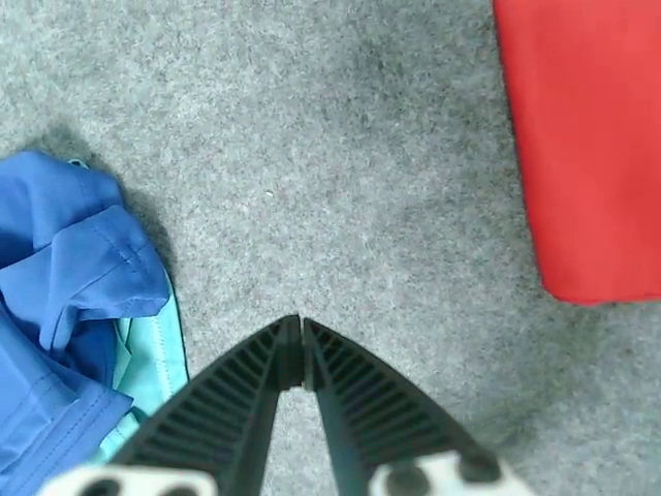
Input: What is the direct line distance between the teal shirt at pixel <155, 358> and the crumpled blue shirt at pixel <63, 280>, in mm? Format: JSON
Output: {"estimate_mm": 51}
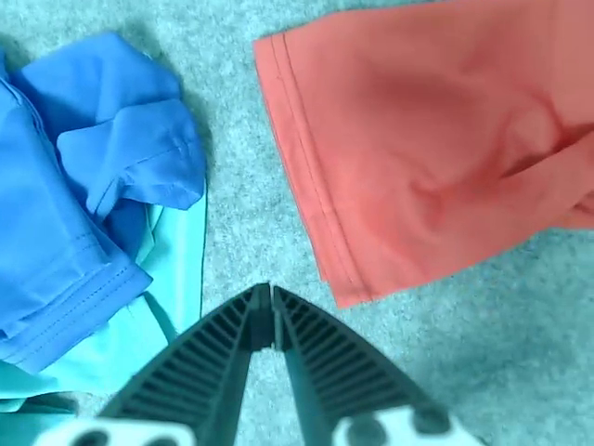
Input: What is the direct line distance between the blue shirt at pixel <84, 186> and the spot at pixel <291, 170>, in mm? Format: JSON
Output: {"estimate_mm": 87}
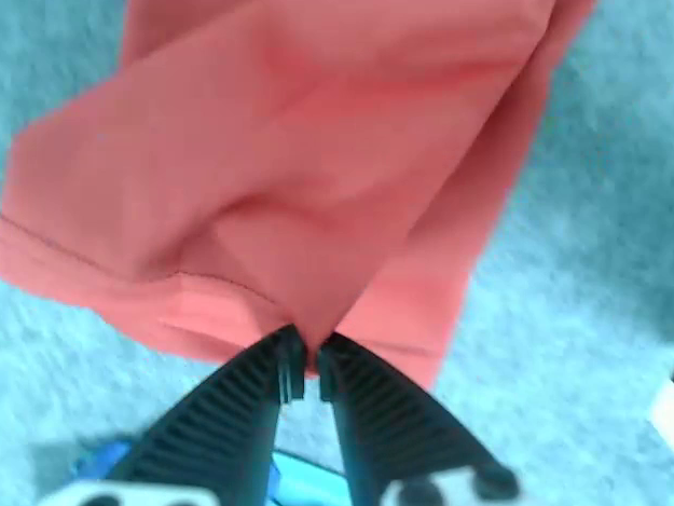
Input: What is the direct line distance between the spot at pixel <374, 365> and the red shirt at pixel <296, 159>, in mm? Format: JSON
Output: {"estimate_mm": 70}
